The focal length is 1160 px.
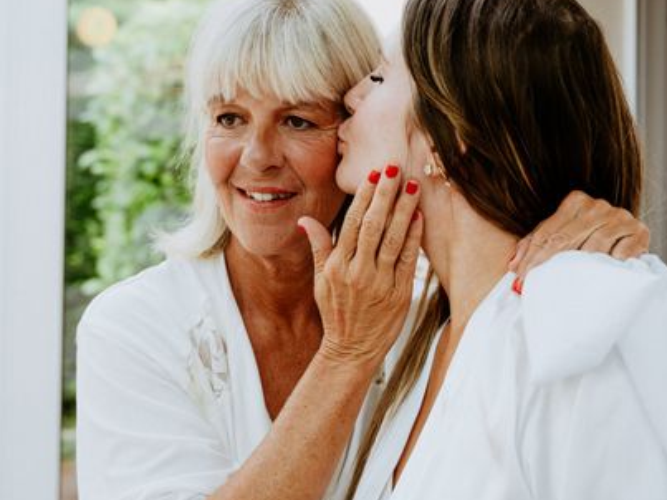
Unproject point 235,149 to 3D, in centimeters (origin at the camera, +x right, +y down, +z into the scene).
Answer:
(-14, -15, 170)

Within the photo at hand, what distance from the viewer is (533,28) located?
131 centimetres

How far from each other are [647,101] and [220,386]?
6.03 ft

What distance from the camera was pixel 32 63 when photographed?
11.4 ft

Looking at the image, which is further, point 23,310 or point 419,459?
point 23,310

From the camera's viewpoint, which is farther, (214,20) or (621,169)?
(214,20)

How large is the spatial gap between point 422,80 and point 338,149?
35 cm

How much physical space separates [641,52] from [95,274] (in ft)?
5.76

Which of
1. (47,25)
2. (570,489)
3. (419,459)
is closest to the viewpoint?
(570,489)

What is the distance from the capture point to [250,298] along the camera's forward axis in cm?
179

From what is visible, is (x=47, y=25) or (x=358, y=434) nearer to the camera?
(x=358, y=434)

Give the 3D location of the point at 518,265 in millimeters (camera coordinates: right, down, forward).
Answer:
(213, 18, 1321)

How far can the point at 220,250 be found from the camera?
1806mm

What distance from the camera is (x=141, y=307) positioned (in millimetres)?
1646

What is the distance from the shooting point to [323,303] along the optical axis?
149 cm

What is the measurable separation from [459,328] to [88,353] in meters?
0.52

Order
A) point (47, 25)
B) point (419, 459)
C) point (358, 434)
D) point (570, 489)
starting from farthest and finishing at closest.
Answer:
point (47, 25) → point (358, 434) → point (419, 459) → point (570, 489)

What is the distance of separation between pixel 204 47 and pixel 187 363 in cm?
47

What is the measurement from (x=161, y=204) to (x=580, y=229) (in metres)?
2.54

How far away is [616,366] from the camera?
3.45 feet

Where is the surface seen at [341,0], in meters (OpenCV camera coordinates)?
(0.01, -0.38, 1.74)

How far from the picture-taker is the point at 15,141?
3.50m

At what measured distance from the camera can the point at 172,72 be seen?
143 inches
